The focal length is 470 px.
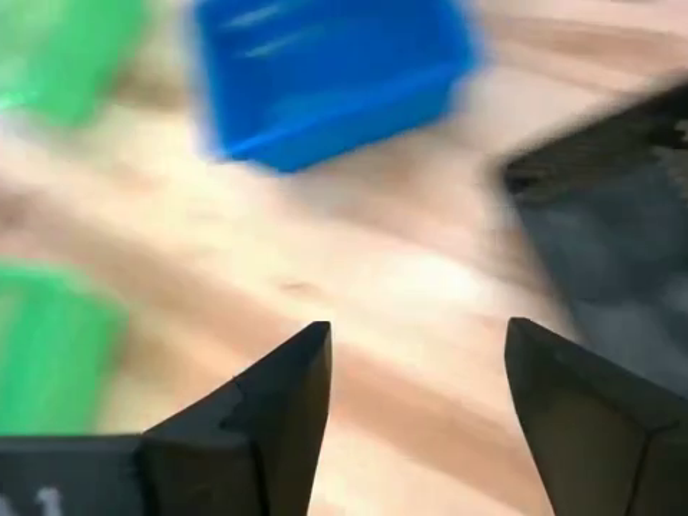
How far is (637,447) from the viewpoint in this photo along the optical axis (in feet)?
0.19

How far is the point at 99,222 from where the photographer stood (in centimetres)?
36.9

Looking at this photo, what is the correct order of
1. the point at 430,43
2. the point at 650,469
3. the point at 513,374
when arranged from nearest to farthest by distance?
the point at 650,469, the point at 513,374, the point at 430,43

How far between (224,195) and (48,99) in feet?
0.56

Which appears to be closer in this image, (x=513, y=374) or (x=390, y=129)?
(x=513, y=374)

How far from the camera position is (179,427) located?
6.0cm

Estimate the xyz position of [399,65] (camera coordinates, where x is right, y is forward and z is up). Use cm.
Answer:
(4.0, 33.3, 13.9)

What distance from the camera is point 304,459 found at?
3.34 inches

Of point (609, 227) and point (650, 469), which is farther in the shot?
point (609, 227)

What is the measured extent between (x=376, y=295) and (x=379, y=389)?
56mm

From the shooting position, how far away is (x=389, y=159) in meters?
0.32

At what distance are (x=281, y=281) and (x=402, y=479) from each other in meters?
0.14

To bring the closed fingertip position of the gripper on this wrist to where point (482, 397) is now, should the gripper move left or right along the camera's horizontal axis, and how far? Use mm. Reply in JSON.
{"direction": "right", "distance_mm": 60}

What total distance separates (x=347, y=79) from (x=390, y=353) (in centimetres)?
20.0

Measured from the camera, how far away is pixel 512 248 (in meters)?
0.28

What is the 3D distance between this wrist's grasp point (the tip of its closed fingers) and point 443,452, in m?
0.18

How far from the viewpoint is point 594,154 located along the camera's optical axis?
233 mm

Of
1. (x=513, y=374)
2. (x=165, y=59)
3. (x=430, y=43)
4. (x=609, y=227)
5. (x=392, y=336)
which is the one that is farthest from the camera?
(x=165, y=59)

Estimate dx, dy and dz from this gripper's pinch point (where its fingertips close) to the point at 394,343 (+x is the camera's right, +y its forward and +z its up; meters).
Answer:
(0.013, 0.172, -0.033)

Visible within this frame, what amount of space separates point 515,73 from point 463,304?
0.531 ft

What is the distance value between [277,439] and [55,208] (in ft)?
1.28

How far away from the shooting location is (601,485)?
67 mm

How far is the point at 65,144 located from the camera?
1.323ft

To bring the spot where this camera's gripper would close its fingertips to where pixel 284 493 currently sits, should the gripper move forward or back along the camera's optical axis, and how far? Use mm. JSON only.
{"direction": "back", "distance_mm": 34}

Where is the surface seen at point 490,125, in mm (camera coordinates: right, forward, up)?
(97, 301, 88)

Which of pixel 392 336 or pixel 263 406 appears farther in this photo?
pixel 392 336

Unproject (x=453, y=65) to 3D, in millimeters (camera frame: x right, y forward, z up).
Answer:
(60, 249, 105)
